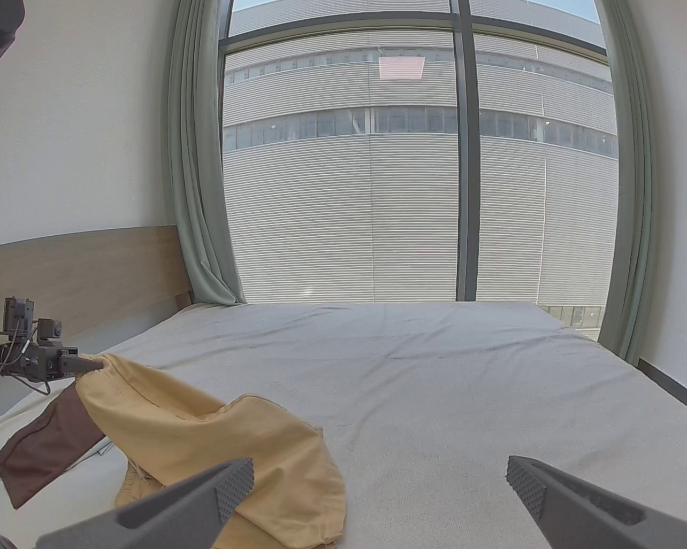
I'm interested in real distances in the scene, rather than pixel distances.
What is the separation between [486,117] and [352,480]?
165.9 centimetres

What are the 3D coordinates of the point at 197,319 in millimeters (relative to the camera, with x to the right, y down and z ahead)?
(-716, 200, 1267)

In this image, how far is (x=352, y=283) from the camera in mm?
1591

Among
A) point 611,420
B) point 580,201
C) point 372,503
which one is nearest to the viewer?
point 372,503

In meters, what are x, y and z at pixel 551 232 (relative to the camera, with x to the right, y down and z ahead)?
(1.129, -0.272, 1.280)

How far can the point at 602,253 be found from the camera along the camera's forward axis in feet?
3.981

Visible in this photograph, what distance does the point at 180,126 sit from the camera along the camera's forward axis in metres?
1.385

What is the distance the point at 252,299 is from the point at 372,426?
133.0cm

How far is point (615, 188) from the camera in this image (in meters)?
1.151

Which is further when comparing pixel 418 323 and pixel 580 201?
pixel 580 201

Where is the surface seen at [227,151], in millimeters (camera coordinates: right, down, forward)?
(-690, -737, 1557)

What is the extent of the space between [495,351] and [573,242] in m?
1.060

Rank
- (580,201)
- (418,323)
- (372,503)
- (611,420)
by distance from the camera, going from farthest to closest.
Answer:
(580,201) > (418,323) > (611,420) > (372,503)

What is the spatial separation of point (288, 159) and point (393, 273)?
0.875 m

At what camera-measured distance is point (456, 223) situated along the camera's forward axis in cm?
148.3

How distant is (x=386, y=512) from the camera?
284 millimetres

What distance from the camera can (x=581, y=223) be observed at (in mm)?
1231

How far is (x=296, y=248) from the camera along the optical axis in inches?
62.69

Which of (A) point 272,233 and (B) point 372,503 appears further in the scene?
(A) point 272,233

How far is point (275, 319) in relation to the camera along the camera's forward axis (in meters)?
1.223

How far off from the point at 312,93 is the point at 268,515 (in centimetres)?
179.5

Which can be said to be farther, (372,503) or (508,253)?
(508,253)

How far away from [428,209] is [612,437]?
53.40 inches
